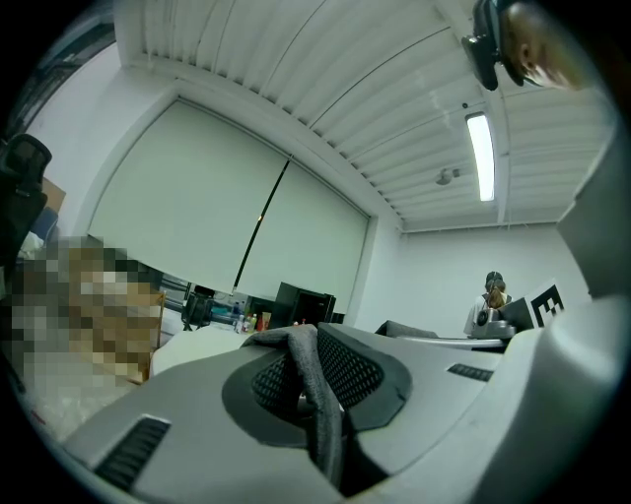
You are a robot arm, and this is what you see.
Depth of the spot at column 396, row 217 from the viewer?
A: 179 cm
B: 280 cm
B: 280 cm
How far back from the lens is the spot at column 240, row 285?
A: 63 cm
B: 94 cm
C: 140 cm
C: 140 cm
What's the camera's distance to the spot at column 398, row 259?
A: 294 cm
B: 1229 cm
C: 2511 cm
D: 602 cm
A: 294 cm
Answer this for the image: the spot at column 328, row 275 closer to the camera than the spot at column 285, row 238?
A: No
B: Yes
A: No
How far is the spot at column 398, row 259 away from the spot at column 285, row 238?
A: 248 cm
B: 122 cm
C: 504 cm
A: 248 cm
